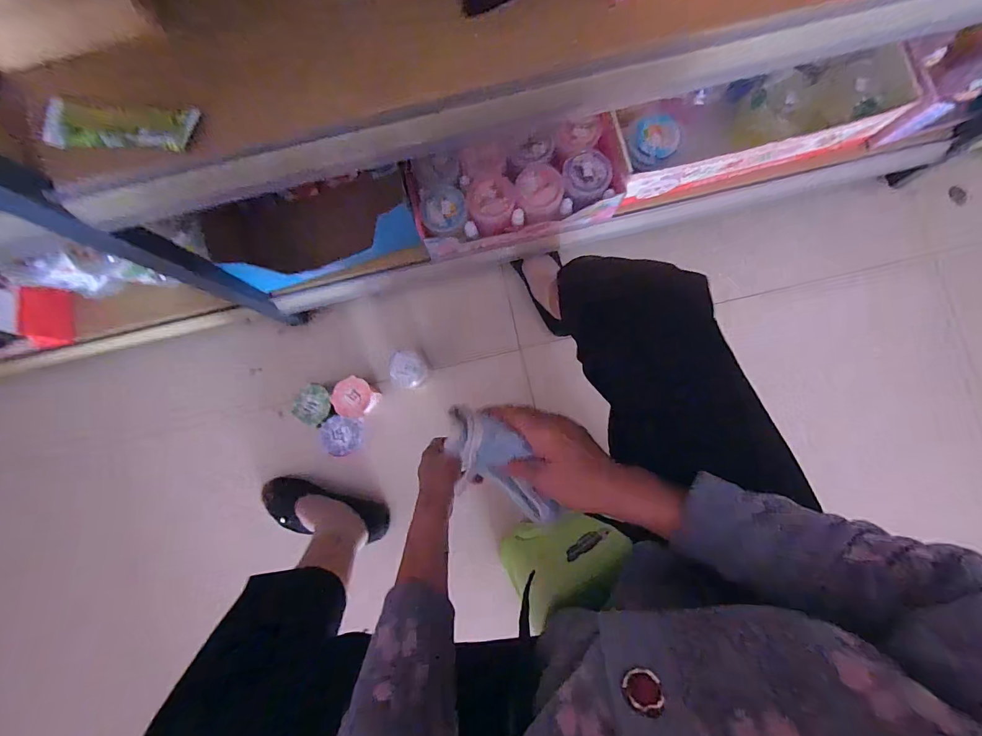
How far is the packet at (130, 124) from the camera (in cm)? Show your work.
Endpoints: (43, 122), (195, 133)
Actual size ≈ 13.2 cm
Size in the image = √((195 - 43)² + (133 - 122)²) = 152 px
Focal length ≈ 410 px
Depth = focal length × actual size / size in the image = 410 × 13.2 / 152 = 35.6 cm
